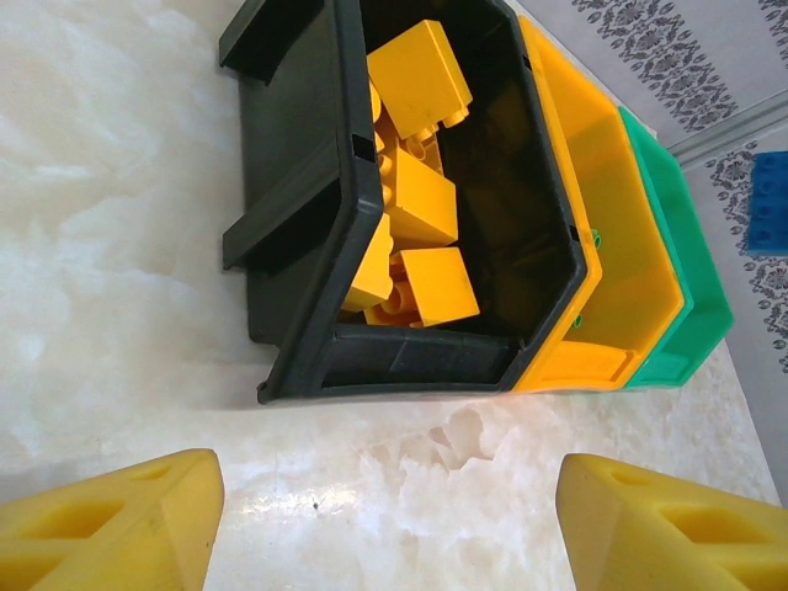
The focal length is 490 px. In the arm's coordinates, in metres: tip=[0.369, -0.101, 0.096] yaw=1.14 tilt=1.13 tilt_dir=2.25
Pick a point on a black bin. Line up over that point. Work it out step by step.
Black bin: at (357, 185)
Going straight down, the gripper lands at: (206, 502)
Offset right in the image ≈ -0.012 m, ignoring height (the point only appears right of the landing spot because of the viewpoint)
Offset up in the image ≈ 0.066 m
Image right, in the arm's axes = (cos(yaw), sin(yaw)) = (cos(1.14), sin(1.14)) = (0.418, 0.909)
Image up, in the arm's axes = (-sin(yaw), cos(yaw)) = (-0.909, 0.418)
Move = offset right · image right + offset up · image up = -0.012 · (0.418, 0.909) + 0.066 · (-0.909, 0.418) = (-0.065, 0.017) m
Target = tip + move = (0.369, -0.101) + (-0.065, 0.017) = (0.304, -0.084) m
Distance to move = √((-0.065)² + 0.017²) = 0.067 m
Already lined up (within 0.02 m)? 0.067 ≥ 0.02, so no
